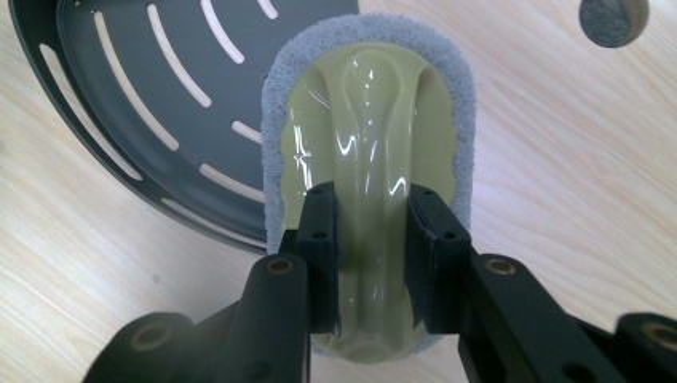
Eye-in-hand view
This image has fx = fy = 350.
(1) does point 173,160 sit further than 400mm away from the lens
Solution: no
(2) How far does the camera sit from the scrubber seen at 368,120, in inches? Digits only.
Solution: 3.7
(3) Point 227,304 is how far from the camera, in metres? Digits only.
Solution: 0.265
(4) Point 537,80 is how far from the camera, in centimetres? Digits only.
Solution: 25.3
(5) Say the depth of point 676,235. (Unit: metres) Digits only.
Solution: 0.257
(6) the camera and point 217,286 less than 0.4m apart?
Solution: yes
